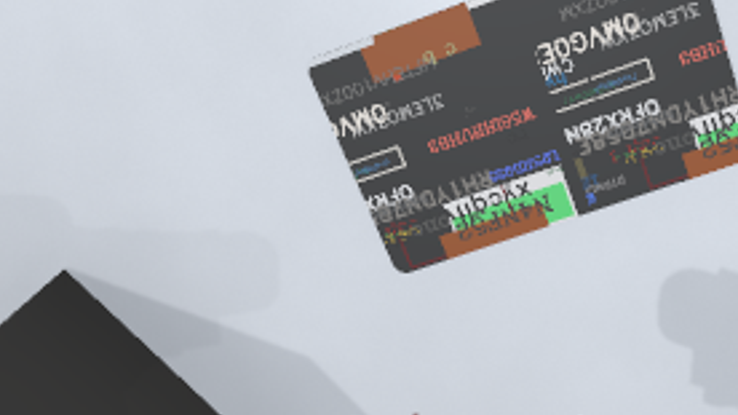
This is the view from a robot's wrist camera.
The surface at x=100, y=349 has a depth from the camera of 9 inches.
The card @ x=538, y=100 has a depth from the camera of 8 inches.
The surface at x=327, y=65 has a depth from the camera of 8 inches.
